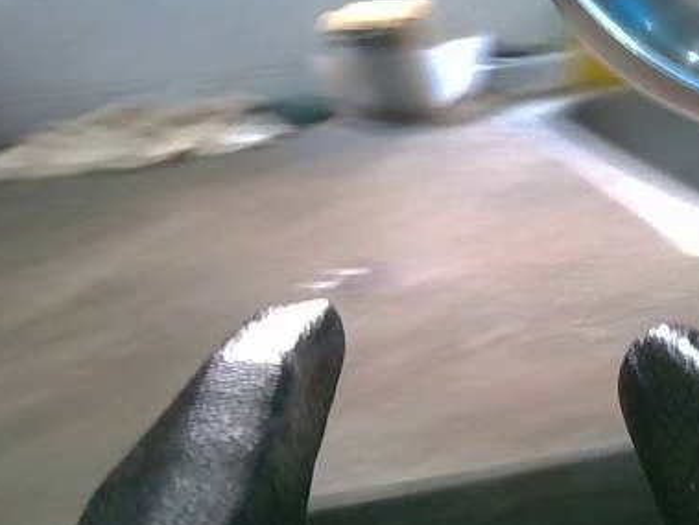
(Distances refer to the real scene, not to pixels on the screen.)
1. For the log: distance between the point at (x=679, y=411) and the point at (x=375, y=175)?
approximately 43.8 cm
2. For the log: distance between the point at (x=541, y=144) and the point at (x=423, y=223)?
approximately 19.7 cm
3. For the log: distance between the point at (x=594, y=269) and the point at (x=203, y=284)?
approximately 17.3 cm
